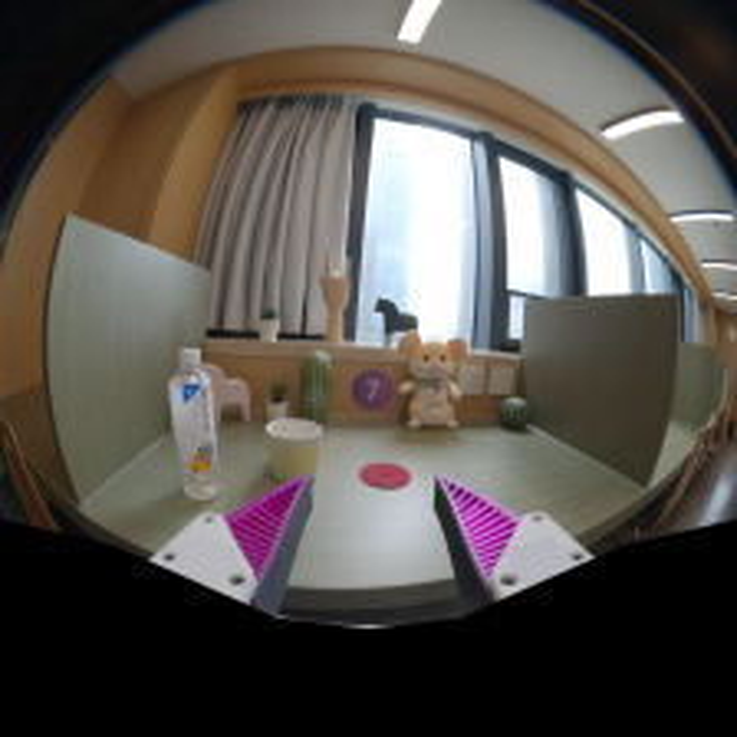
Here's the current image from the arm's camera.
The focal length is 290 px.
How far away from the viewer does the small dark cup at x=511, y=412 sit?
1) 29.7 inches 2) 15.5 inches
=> 1)
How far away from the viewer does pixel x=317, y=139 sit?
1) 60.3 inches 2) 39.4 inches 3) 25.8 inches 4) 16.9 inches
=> 2)
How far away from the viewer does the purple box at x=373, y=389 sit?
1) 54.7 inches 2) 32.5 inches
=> 2)
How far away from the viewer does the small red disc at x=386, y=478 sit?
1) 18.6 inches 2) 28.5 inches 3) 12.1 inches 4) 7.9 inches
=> 1)
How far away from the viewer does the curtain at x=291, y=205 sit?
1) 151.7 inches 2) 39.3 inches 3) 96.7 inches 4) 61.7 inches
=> 2)
